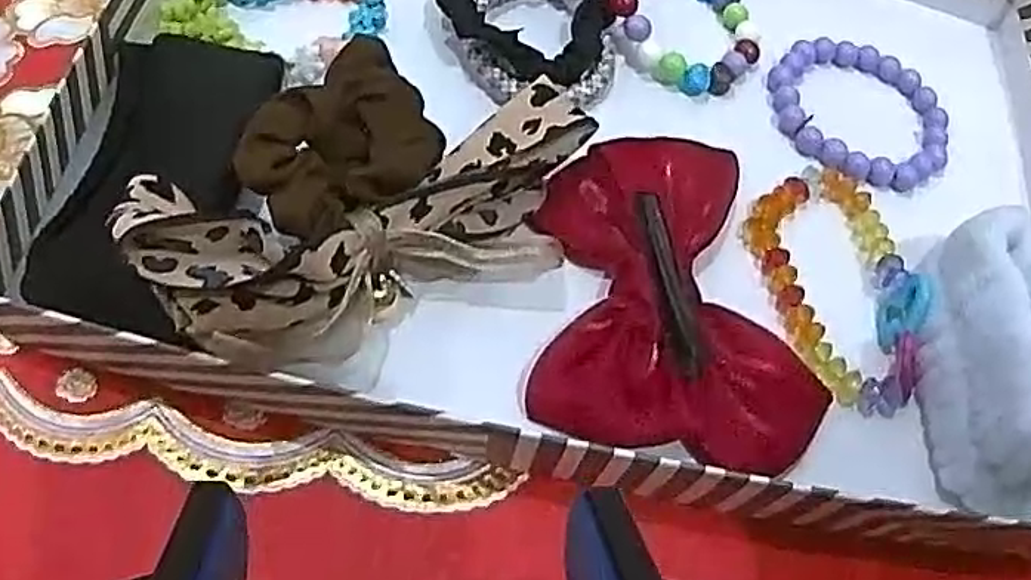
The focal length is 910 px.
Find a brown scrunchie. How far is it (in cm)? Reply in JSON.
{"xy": [340, 136], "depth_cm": 23.8}
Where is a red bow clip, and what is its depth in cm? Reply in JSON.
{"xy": [658, 314], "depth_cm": 23.9}
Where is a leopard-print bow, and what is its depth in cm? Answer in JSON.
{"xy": [326, 247], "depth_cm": 22.6}
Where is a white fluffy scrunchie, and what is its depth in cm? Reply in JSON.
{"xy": [1006, 366], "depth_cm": 19.9}
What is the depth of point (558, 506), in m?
0.234
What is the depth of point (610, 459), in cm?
20.6
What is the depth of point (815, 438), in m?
0.237
